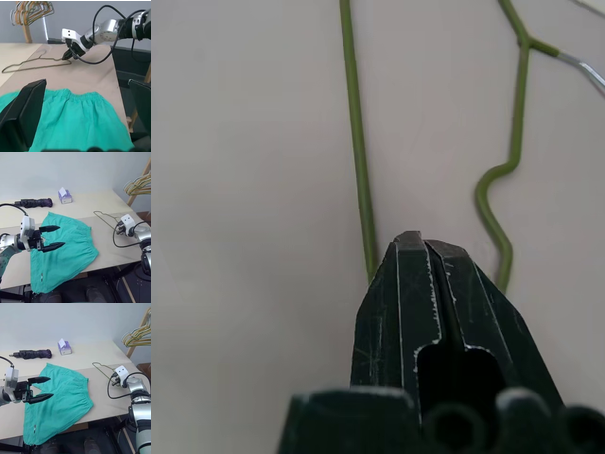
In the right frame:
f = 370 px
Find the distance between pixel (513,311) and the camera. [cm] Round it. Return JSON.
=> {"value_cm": 6}
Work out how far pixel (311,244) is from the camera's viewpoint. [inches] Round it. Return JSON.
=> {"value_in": 4}
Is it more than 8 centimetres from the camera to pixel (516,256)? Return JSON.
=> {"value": true}
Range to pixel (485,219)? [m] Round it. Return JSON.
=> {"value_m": 0.13}
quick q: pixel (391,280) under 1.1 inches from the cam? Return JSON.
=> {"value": false}
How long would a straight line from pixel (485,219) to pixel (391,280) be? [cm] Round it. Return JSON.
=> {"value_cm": 7}
